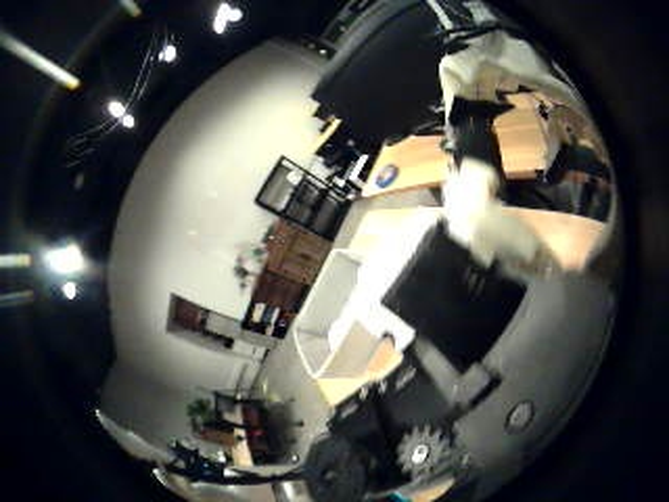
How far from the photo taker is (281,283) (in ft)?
8.052

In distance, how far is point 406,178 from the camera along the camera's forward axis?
20.81 inches

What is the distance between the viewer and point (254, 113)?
7.117 feet

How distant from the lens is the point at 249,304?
243.8 centimetres

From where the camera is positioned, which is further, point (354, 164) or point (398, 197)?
point (354, 164)

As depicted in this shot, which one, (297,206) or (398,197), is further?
(297,206)

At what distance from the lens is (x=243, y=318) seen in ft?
7.816

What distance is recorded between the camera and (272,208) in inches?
92.04

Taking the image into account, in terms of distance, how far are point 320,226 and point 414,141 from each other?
8.202 feet

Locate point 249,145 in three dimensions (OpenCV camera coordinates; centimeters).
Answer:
(-142.3, -175.1, 224.6)

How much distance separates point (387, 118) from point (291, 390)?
2.899 metres

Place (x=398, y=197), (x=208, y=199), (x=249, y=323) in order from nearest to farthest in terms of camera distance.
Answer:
(x=398, y=197) → (x=208, y=199) → (x=249, y=323)

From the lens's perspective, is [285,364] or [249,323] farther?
[249,323]

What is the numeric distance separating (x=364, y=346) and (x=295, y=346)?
2.330 metres

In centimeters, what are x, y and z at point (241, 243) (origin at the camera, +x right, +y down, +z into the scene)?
(-149.4, -5.2, 239.3)

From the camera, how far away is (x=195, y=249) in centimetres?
207.8

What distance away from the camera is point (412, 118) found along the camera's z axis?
40.5 centimetres

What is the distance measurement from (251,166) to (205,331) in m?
3.357

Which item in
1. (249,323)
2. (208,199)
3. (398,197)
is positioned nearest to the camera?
(398,197)

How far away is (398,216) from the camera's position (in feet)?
1.929

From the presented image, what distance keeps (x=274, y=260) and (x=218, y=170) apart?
1.794 m

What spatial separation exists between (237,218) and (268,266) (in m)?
0.962

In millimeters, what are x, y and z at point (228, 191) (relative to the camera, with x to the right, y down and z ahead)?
(-1685, -904, 2220)
